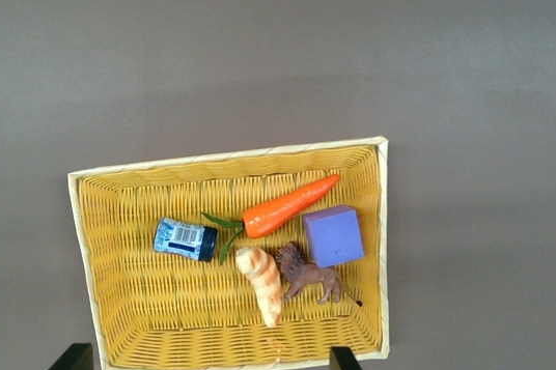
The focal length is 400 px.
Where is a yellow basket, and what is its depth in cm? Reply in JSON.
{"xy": [173, 315], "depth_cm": 58.0}
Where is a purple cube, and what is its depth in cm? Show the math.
Position in the image: (333, 227)
Endpoints: (308, 241), (359, 230)
Size in the image = √((359 - 308)² + (241 - 230)²) = 52 px
Actual size ≈ 6.5 cm
Depth = focal length · actual size / size in the image = 400 · 6.5 / 52 = 50.0 cm
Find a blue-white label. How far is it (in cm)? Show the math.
Position in the image: (175, 237)
Endpoints: (155, 233), (201, 243)
Size in the image = √((201 - 155)² + (243 - 233)²) = 47 px
Actual size ≈ 6.0 cm
Depth = focal length · actual size / size in the image = 400 · 6.0 / 47 = 51.1 cm
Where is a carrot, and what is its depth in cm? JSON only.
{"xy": [263, 218], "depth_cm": 51.9}
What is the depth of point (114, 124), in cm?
53.8
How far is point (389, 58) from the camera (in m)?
0.52
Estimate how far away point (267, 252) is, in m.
0.55
